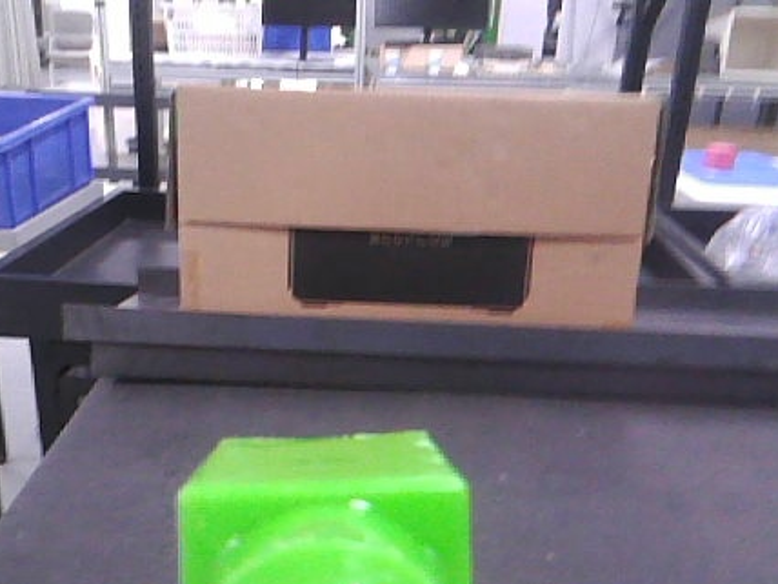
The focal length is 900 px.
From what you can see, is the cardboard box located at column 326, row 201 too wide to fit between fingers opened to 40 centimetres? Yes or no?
No

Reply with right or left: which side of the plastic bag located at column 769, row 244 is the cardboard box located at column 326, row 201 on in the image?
Left

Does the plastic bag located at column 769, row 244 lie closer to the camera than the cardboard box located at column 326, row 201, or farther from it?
Farther

